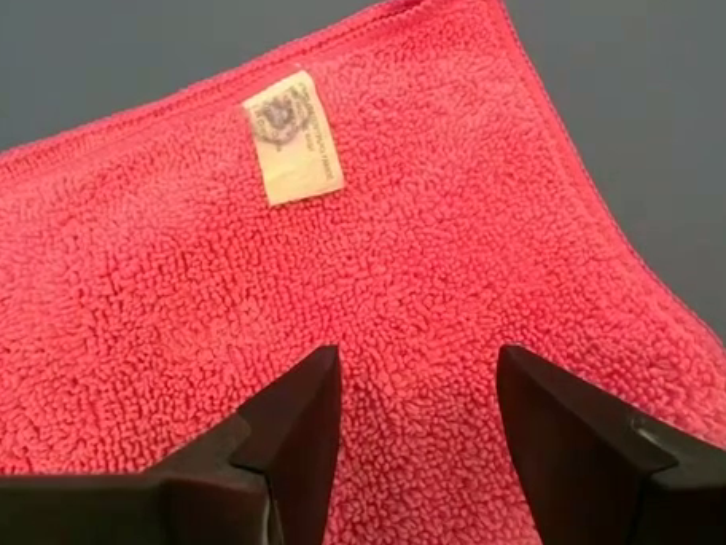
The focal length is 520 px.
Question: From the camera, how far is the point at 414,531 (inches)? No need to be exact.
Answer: 5 inches

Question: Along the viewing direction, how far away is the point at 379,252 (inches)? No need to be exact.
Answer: 5 inches

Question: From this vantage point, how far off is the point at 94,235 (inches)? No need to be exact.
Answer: 6 inches

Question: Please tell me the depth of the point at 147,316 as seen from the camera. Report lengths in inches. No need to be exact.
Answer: 5 inches

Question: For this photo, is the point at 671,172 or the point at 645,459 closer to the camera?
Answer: the point at 645,459

